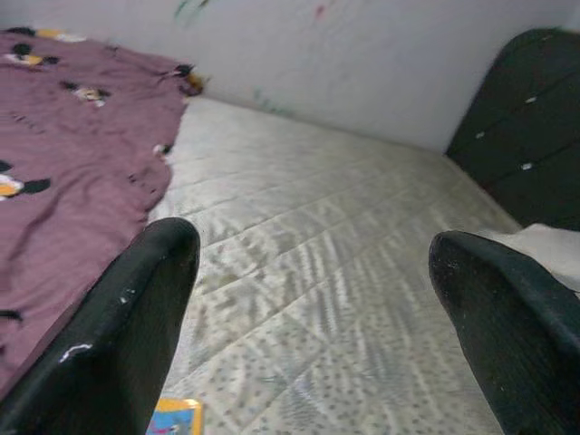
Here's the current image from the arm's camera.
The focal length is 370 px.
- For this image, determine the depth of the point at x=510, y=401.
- About 6.9 cm.
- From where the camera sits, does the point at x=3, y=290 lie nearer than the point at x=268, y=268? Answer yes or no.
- Yes.
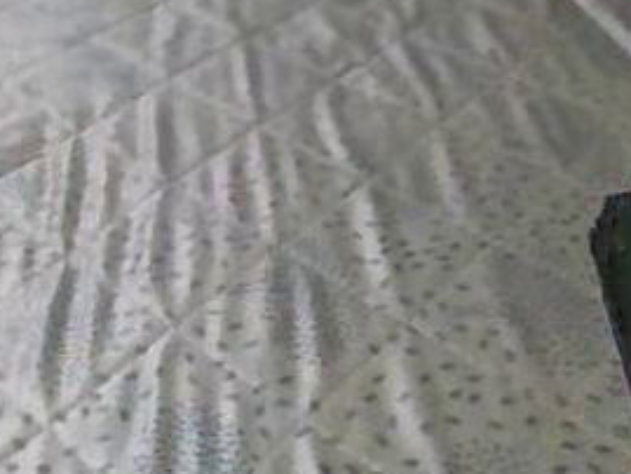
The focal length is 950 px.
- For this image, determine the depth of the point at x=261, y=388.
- About 56.1 cm.
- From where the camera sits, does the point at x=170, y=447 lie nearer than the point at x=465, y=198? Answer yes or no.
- Yes.
